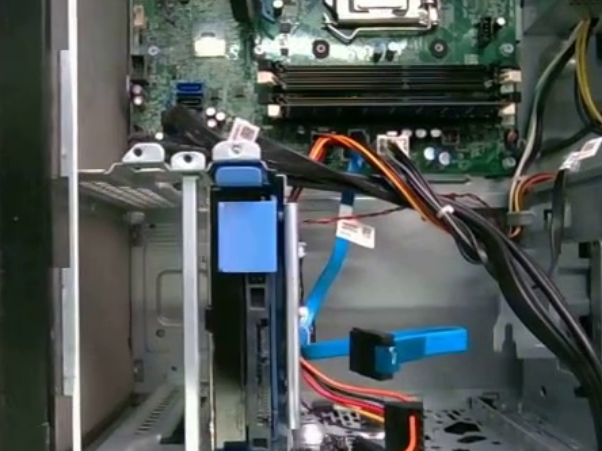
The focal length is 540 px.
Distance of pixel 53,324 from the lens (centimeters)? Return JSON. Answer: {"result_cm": 17.7}
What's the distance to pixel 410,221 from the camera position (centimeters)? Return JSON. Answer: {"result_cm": 36.1}
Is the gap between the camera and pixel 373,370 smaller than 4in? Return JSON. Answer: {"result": false}
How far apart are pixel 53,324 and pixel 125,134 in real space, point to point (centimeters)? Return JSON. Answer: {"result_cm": 18.0}
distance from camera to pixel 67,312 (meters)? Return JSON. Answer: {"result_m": 0.181}
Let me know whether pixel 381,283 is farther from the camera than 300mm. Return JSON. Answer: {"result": true}
